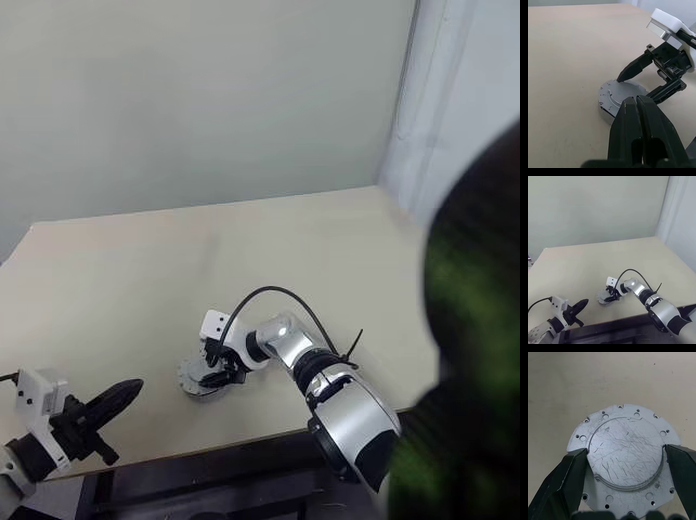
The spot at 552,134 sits 202mm from the camera.
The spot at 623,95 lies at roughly 224mm from the camera.
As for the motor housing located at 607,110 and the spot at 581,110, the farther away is the spot at 581,110.
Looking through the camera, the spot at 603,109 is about 208mm away.
